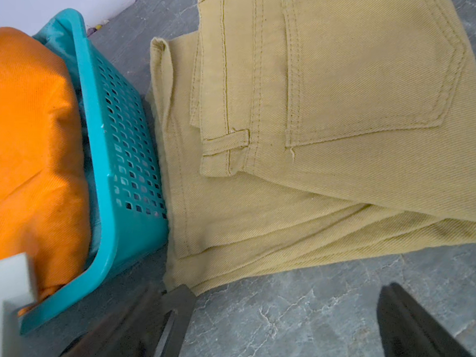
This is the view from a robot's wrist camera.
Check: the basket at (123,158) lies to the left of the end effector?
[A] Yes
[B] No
A
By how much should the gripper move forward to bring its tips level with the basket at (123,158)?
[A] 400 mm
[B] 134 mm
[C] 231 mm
B
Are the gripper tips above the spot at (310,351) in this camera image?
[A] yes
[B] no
A
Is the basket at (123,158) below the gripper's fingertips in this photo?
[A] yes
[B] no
B
